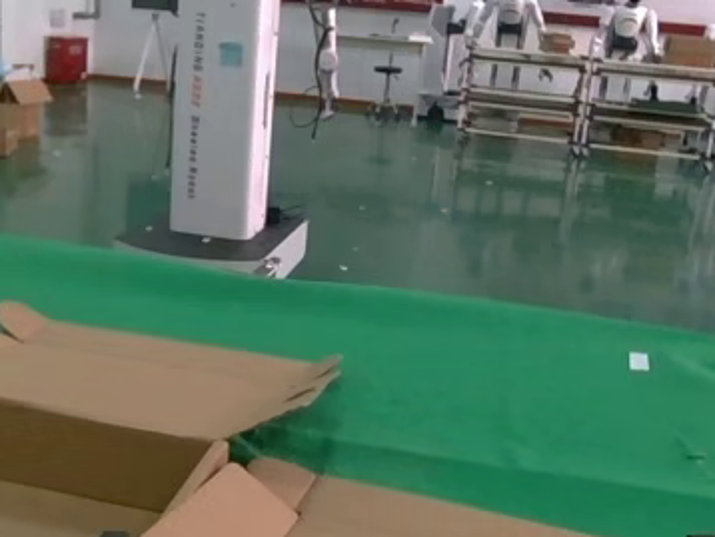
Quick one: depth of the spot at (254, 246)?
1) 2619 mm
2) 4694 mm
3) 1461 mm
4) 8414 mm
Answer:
1
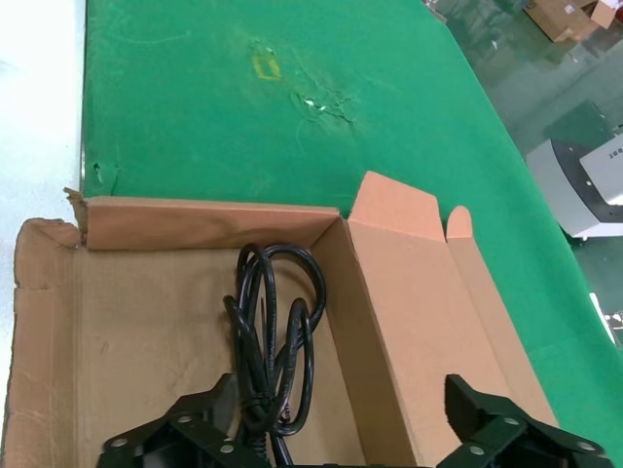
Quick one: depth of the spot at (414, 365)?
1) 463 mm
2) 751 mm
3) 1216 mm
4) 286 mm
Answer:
4
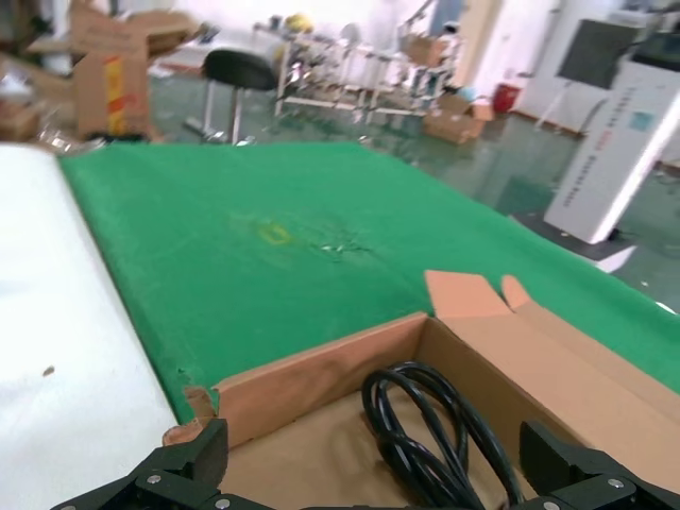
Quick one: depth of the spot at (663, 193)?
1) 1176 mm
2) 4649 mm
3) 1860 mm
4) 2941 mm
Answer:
2
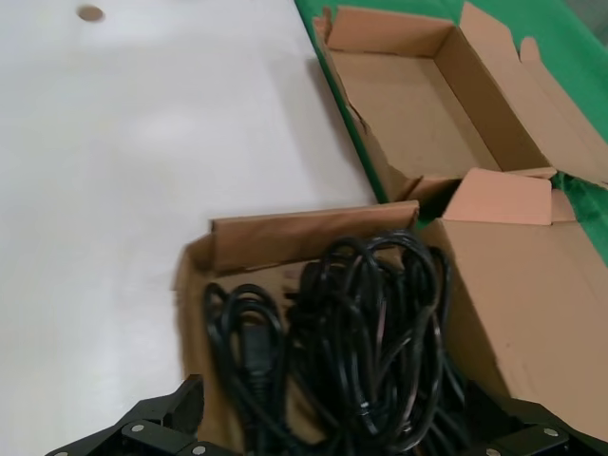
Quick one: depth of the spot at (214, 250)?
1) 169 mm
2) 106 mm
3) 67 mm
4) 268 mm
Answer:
4
